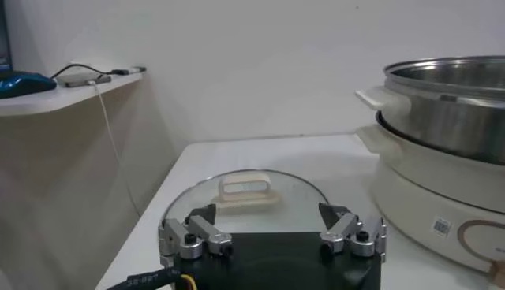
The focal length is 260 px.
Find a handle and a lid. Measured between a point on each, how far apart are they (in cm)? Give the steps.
Handle: pixel (381, 98), depth: about 33.0 cm
Lid: pixel (267, 202), depth: about 42.4 cm
Gap across the image: about 20.8 cm
Depth gap = 42.4 - 33.0 = 9.4 cm
Distance = sqrt(gap across the image^2 + depth gap^2) = sqrt(20.8^2 + 9.4^2) = 22.8 cm
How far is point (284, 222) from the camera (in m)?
0.417
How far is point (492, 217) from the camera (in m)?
0.271
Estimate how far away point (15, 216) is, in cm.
88.6
